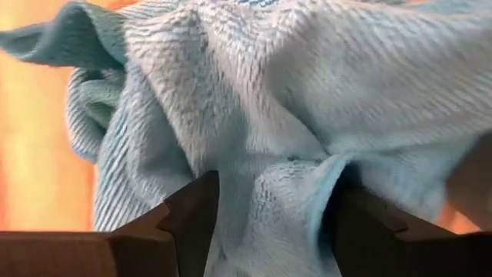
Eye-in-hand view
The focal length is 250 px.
the 3d offset from hand to the cloth at pixel (280, 92) in hand frame
Right 0.1 inches, up 1.6 inches, back 0.3 inches
